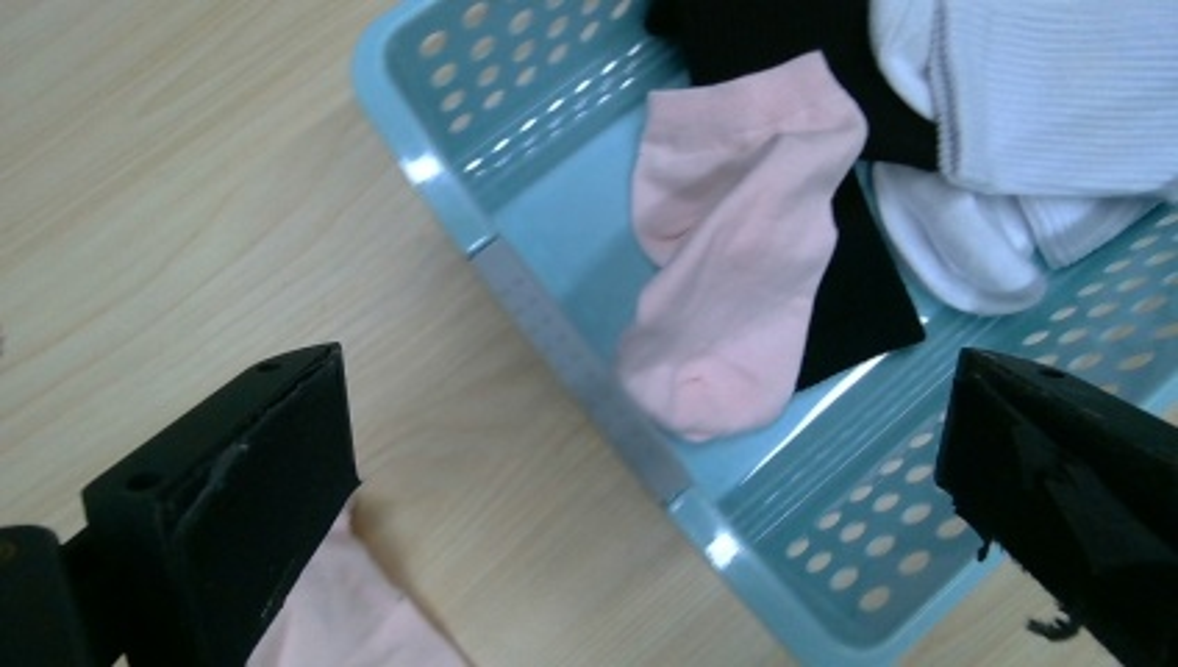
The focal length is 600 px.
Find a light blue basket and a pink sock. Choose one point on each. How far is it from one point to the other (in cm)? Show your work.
Light blue basket: pixel (504, 84), depth ≈ 21.6 cm
Pink sock: pixel (751, 145), depth ≈ 21.9 cm
Offset across the image ≈ 9.2 cm
Depth offset = 21.9 - 21.6 = 0.3 cm
Distance = √(offset across the image² + depth offset²) = √(9.2² + 0.3²) = 9.2 cm
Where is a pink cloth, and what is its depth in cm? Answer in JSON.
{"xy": [348, 623], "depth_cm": 22.1}
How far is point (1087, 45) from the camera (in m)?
0.221
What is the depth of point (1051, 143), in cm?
22.7
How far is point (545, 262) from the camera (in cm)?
23.5
